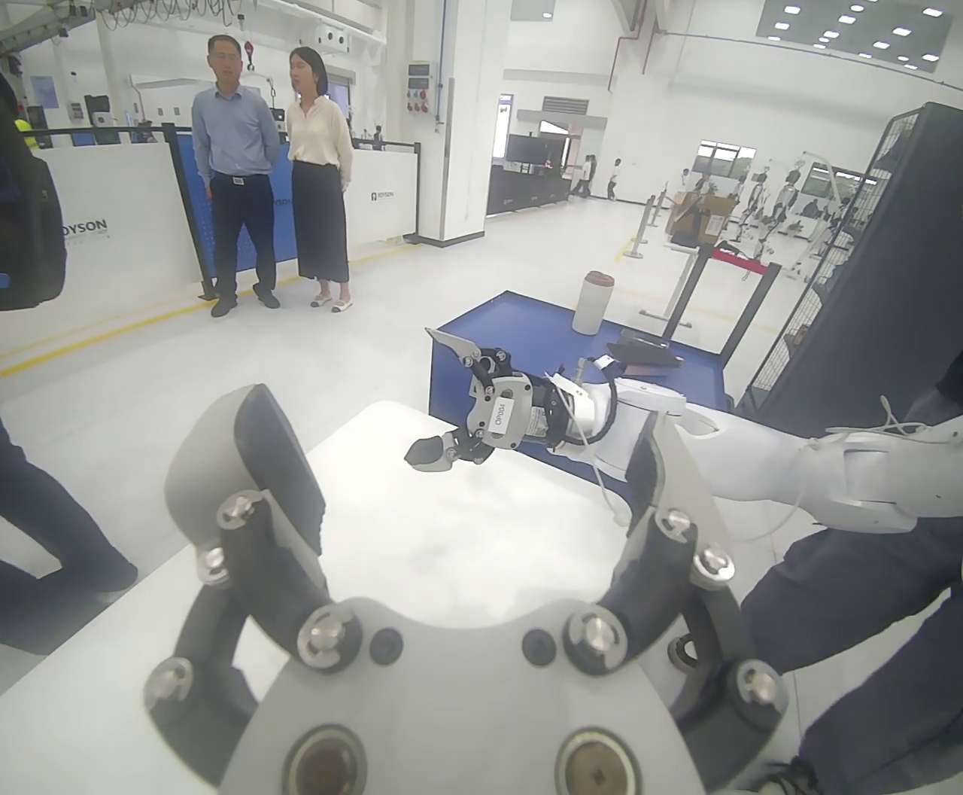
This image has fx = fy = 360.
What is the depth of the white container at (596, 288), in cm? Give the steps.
Actual size ≈ 16.0 cm
Edges: (581, 333), (602, 273)
Size in pixels = sqrt((602 - 581)^2 + (333 - 273)^2) = 64 px
Depth = focal length * actual size / size in pixels = 360 * 16.0 / 64 = 90.0 cm
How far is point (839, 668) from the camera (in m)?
1.022
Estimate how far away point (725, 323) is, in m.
3.294
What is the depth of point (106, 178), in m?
2.046
